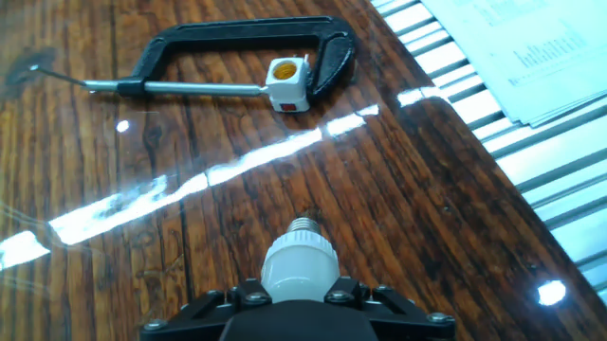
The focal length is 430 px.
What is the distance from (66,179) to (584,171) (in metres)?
0.560

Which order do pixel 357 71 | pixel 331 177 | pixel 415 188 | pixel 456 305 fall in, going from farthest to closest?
pixel 357 71, pixel 331 177, pixel 415 188, pixel 456 305

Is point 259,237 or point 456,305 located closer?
point 456,305

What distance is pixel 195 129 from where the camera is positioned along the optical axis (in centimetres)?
52.1

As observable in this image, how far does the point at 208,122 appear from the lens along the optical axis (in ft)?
1.714

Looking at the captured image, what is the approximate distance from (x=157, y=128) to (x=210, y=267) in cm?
20.9

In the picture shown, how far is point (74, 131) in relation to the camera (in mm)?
571

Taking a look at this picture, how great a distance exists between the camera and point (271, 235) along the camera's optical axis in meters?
0.421

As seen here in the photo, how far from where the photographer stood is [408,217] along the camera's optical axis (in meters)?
0.398

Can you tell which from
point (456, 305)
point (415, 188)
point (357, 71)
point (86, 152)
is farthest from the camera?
point (86, 152)

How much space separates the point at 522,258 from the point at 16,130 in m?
0.645

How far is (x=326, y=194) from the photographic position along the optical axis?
43.1 cm

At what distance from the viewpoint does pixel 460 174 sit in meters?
0.408

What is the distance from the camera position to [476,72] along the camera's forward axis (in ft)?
1.531

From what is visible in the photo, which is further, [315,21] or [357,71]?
[315,21]

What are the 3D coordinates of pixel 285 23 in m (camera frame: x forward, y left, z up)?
(0.564, 0.027, 0.189)

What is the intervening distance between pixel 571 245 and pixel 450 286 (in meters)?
0.104

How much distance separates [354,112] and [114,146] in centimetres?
30.2

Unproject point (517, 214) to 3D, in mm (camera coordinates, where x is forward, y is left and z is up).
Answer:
(376, -184, -42)

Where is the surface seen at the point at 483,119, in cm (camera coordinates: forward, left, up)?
(43.5, -17.9, 4.7)

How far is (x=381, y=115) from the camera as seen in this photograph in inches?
18.35

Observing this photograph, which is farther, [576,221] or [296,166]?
[296,166]

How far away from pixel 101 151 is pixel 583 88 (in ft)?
1.791
